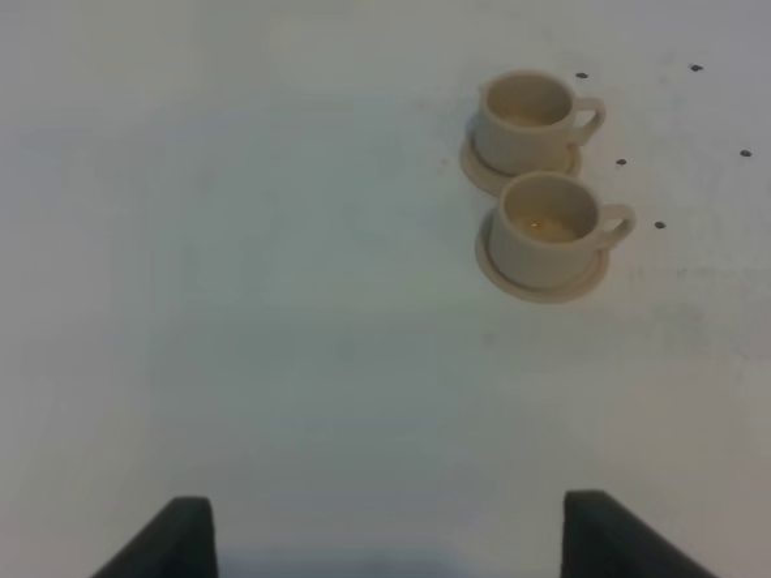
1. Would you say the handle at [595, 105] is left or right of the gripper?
The handle at [595, 105]? right.
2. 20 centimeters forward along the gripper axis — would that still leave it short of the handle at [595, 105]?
Yep.
